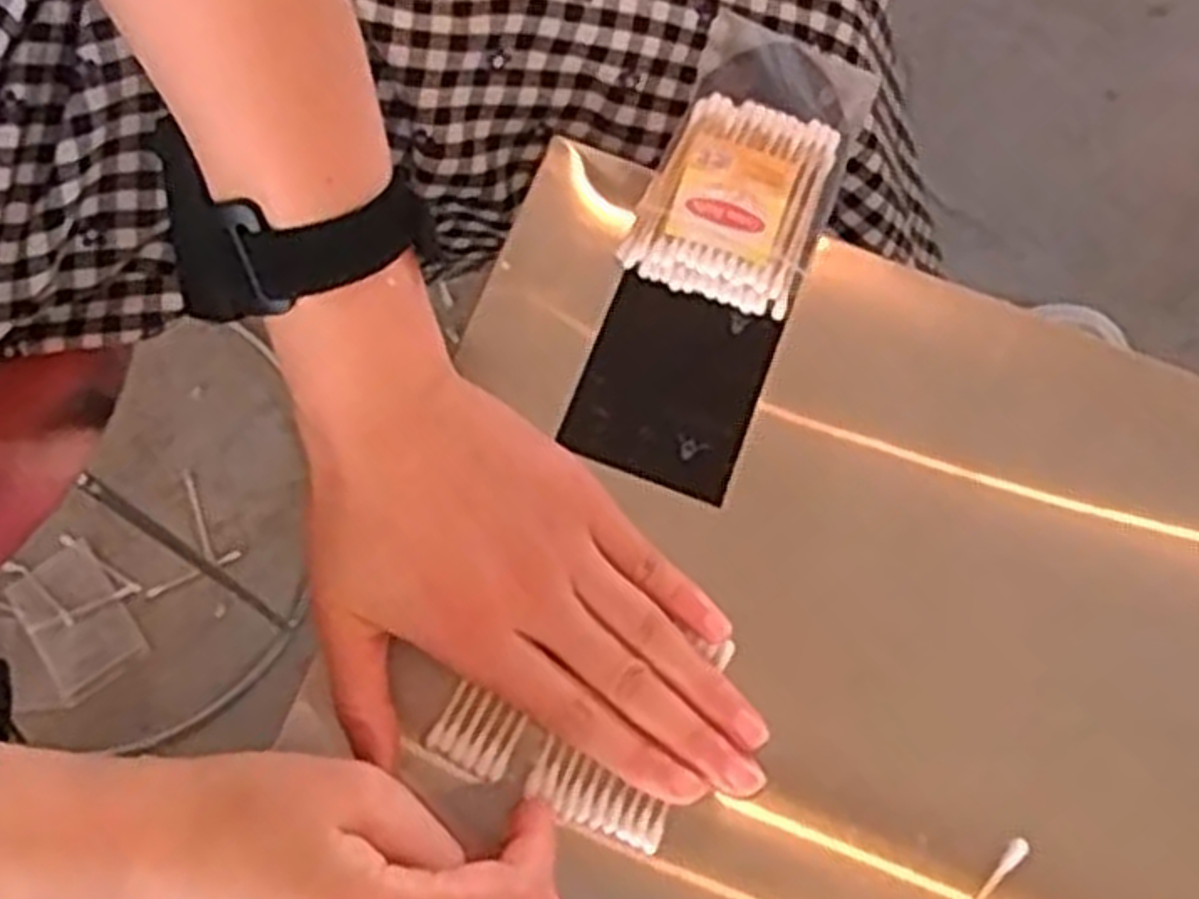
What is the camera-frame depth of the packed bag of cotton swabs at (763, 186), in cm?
45.5
